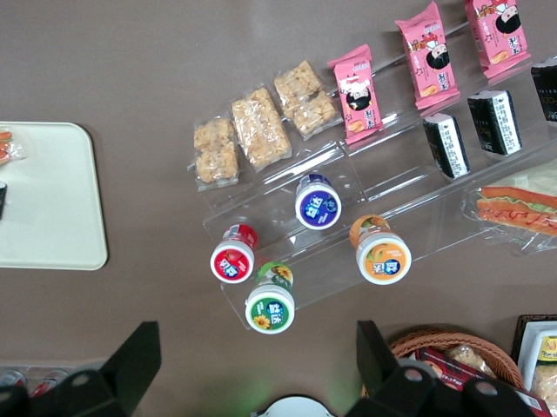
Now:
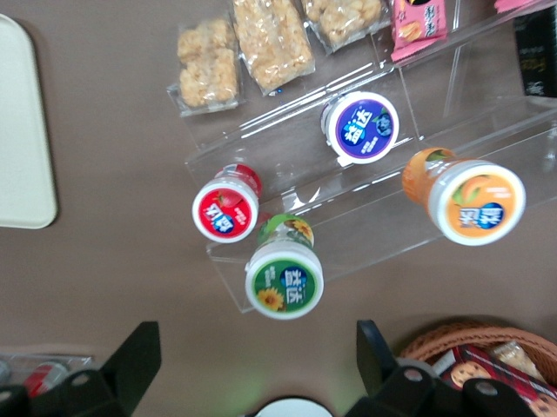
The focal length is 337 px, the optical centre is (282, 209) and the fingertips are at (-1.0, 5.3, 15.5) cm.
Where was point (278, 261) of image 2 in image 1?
[264, 298]
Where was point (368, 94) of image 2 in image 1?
[319, 186]
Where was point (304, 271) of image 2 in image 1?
[281, 304]
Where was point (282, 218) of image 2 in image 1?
[270, 265]
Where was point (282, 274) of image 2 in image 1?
[268, 306]
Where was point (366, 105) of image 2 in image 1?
[318, 194]
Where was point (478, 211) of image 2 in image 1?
[383, 264]
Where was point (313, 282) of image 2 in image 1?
[287, 310]
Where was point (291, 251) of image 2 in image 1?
[273, 292]
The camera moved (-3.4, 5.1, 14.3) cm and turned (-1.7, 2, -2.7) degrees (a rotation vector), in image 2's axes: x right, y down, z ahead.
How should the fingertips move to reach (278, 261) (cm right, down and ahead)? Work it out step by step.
Same point in image 1: (264, 298)
Lens distortion: small
Corrected for the turn = (264, 298) rotated by (1.7, -2, 2.7) degrees = (248, 286)
Parallax in x = 248 − 278 = -30 px
Pixels from centre = 248 − 282 = -34 px
Depth = (focal length × move right − pixels from centre × move ahead) ÷ parallax = (337 × (-3.4) − (-34) × 14.3) ÷ (-30) = (-1145.8 − (-486.2)) ÷ (-30) = -659.6 ÷ (-30) = 22.0 cm
Right of the camera = (x − centre x) × depth ÷ focal length = (278 − 282) × 22.0 ÷ 337 = -0.3 cm
Down from the camera = (y − centre y) × depth ÷ focal length = (261 − 209) × 22.0 ÷ 337 = 3.4 cm
Offset = (right, down, depth) − fingertips = (-0.3, 3.4, 22.0) − (-1.0, 5.3, 15.5) = (0.7, -1.9, 6.5) cm
Would closing now pinch that exact spot? no
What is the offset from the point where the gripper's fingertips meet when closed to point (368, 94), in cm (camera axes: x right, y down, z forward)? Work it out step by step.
Same point in image 1: (319, 186)
Lens distortion: small
Corrected for the turn = (319, 186) rotated by (1.7, -2, 2.7) degrees = (308, 178)
Parallax in y = 178 − 94 = 84 px
Pixels from centre = 178 − 209 = -31 px
Depth = (focal length × move down − pixels from centre × move ahead) ÷ parallax = (337 × 5.1 − (-31) × 14.3) ÷ 84 = (1718.7 − (-443.3)) ÷ 84 = 2162 ÷ 84 = 25.7 cm
Right of the camera = (x − centre x) × depth ÷ focal length = (368 − 282) × 25.7 ÷ 337 = 6.6 cm
Down from the camera = (y − centre y) × depth ÷ focal length = (94 − 209) × 25.7 ÷ 337 = -8.8 cm
Offset = (right, down, depth) − fingertips = (6.6, -8.8, 25.7) − (-1.0, 5.3, 15.5) = (7.6, -14.1, 10.2) cm
Would closing now pinch that exact spot? no
